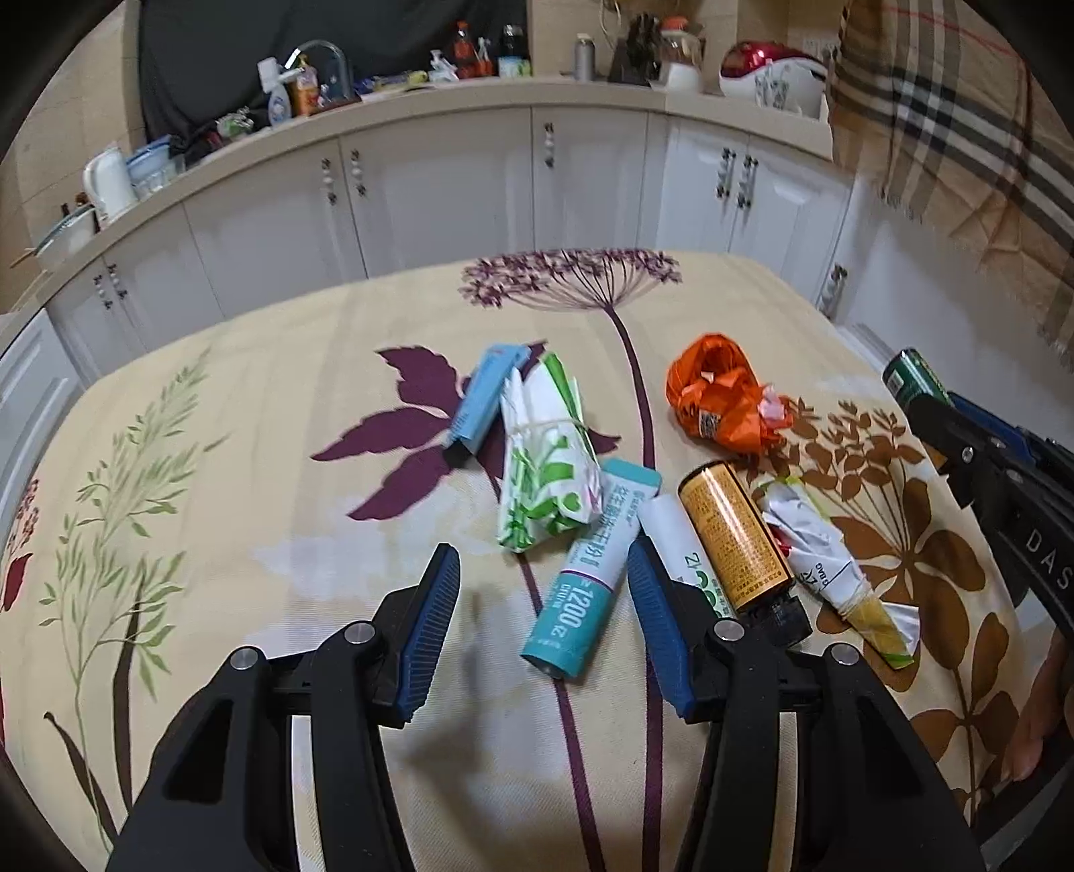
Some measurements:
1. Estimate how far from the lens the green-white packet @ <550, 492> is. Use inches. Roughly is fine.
5 inches.
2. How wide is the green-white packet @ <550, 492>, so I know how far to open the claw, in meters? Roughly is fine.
0.03 meters.
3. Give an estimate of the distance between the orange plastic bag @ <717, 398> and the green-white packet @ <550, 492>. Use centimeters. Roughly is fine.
8 centimeters.
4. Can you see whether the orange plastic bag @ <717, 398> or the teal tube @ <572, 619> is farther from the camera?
The orange plastic bag.
